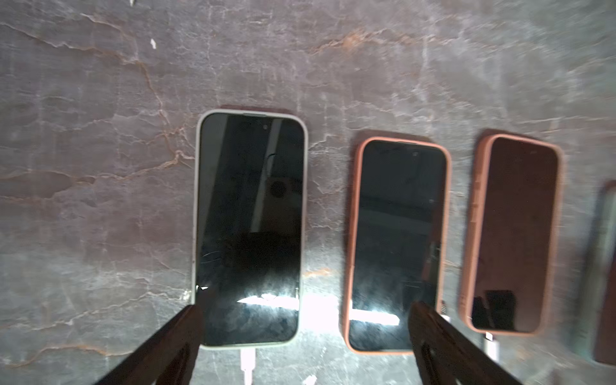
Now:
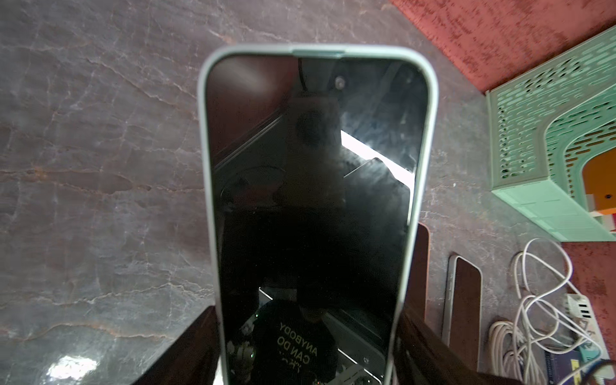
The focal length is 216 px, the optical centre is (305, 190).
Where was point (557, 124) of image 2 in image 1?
out of view
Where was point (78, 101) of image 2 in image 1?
out of view
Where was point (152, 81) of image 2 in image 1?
[51, 20]
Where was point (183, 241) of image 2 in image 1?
[153, 239]
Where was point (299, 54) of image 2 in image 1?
moved
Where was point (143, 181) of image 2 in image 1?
[83, 173]
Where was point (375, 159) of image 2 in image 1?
moved
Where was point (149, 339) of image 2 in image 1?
hidden
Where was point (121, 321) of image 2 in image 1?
[107, 340]
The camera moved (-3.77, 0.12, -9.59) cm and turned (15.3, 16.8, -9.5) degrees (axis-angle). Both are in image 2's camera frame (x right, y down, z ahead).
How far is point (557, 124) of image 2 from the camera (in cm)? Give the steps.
Same point in image 1: out of view, so can't triangulate
Depth ~ 46.0 cm
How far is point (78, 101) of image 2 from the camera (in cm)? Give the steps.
Same point in image 1: out of view, so can't triangulate
Depth ~ 18.3 cm
